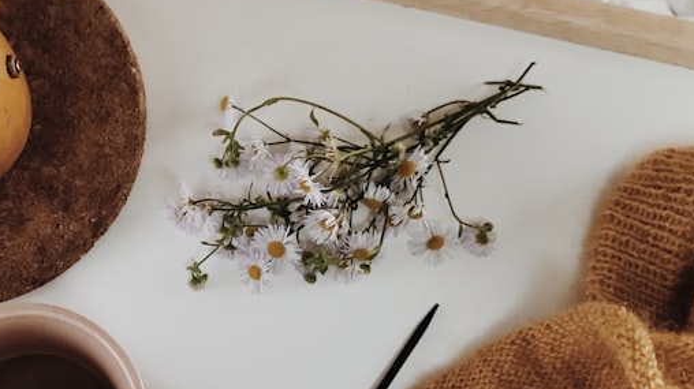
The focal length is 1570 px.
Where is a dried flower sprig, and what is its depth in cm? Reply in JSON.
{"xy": [334, 189], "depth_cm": 70.0}
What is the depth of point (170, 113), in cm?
72.5
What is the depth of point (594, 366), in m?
0.677
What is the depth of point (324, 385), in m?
0.708
